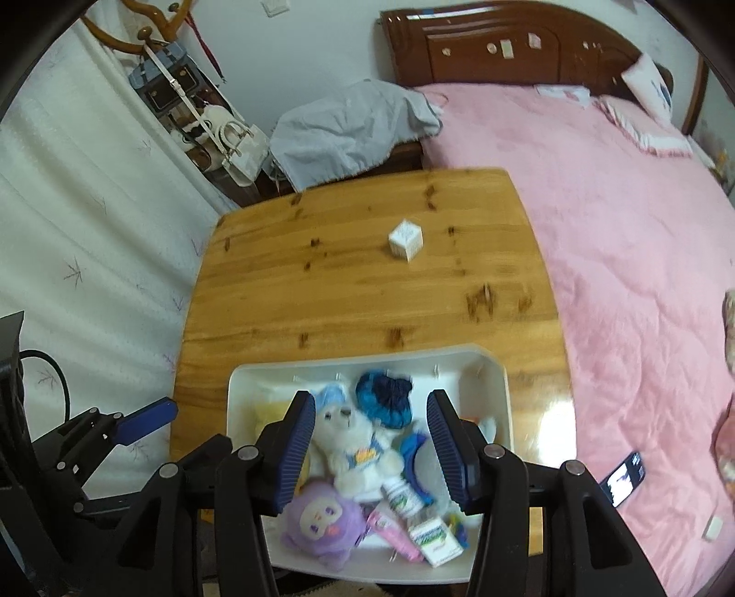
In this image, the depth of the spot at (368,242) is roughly 45.1 cm.
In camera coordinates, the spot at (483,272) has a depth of 38.6 cm.
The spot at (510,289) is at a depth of 36.7 cm.
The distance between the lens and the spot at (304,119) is 76.1 cm.
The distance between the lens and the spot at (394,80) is 86.9 cm.
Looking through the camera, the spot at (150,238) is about 48.3 cm away.
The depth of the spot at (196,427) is 39.5 cm.
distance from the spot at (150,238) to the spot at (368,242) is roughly 50.8 cm
